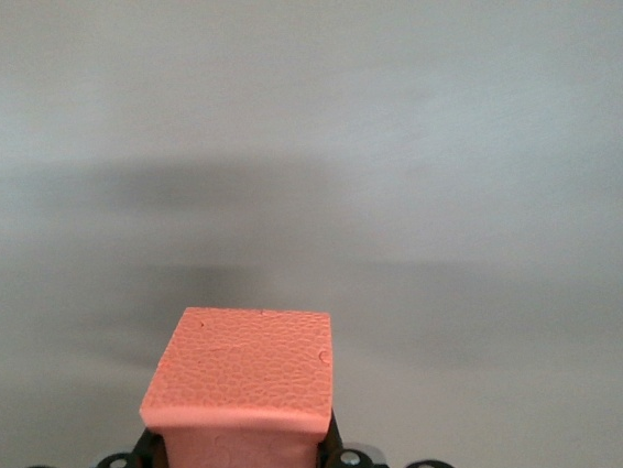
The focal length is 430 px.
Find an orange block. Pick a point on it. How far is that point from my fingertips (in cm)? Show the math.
Where the fingertips would meet: at (245, 421), depth ≈ 16.4 cm
Orange block: at (238, 401), depth ≈ 12.5 cm
Ahead = object depth − fingertip depth = 12.5 − 16.4 = -3.9 cm
Right of the fingertips ≈ 0.0 cm
Down from the fingertips ≈ -2.0 cm
Distance = √(ahead² + right² + down²) = √((-3.9)² + 0.0² + (-2.0)²) = 4.4 cm
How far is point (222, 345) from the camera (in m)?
0.150
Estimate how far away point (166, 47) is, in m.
0.275
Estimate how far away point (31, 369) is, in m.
0.345
